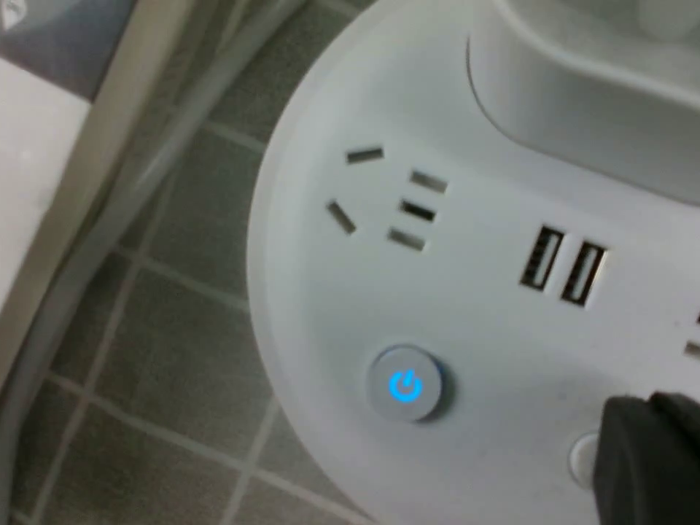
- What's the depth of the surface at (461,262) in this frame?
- 140 millimeters.
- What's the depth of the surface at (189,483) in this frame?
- 180 millimeters.
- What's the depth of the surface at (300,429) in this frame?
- 148 millimeters.
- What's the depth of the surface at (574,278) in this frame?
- 137 millimeters.
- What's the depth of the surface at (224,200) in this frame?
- 176 millimeters.
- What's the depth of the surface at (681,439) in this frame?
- 99 millimeters.
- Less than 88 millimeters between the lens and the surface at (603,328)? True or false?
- False.
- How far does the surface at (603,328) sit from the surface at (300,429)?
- 70 millimeters.
